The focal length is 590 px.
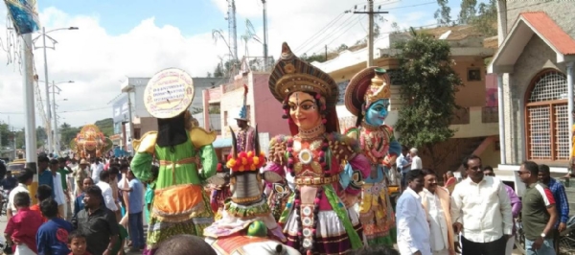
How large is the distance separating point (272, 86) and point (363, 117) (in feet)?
6.88

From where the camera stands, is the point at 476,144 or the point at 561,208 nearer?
the point at 561,208

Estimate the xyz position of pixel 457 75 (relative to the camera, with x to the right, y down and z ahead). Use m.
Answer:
(5.96, -1.83, 20.52)

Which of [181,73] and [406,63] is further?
[406,63]

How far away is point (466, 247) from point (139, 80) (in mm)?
49096

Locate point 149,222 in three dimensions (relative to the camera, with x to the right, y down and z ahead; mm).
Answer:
(-1483, 1028, 6316)

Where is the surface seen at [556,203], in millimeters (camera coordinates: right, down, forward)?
(2848, 807, 6207)

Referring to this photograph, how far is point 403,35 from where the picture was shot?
22188 millimetres

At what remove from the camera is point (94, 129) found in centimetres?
2733

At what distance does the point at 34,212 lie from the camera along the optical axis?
20.2 feet

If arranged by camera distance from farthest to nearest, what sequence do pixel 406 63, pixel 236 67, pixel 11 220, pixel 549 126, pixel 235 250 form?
1. pixel 236 67
2. pixel 406 63
3. pixel 549 126
4. pixel 11 220
5. pixel 235 250

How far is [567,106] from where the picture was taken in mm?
13016

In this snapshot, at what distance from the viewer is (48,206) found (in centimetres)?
550

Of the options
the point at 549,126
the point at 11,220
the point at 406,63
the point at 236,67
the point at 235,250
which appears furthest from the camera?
the point at 236,67

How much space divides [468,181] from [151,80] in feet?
12.3

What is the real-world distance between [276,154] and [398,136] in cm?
1531

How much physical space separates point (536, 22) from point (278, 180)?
32.0ft

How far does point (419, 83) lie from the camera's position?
66.6 feet

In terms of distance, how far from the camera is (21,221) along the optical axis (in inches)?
239

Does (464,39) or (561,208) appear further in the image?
(464,39)

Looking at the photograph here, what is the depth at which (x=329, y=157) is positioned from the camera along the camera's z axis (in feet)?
19.5

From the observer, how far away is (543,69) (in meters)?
13.5

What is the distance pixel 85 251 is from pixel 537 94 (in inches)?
477
